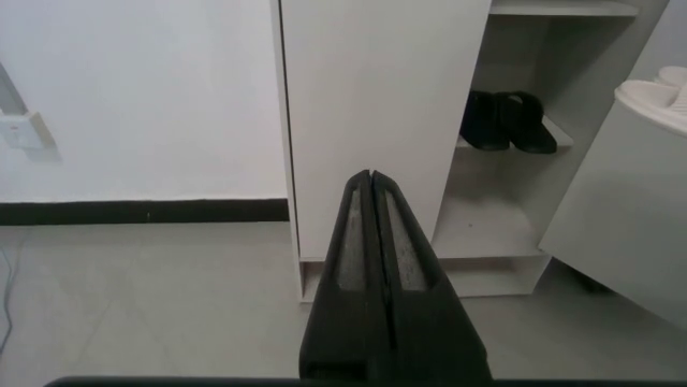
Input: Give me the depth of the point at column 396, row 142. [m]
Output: It's about 0.488 metres away.
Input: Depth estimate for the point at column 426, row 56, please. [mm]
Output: I'd estimate 418 millimetres.
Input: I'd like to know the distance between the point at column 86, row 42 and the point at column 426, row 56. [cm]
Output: roughly 60.8 centimetres
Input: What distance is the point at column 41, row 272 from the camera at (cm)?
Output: Close to 78.0 centimetres.
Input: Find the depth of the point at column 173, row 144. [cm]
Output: Roughly 76.0 centimetres from the viewpoint.
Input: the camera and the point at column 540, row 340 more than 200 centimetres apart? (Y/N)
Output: N.
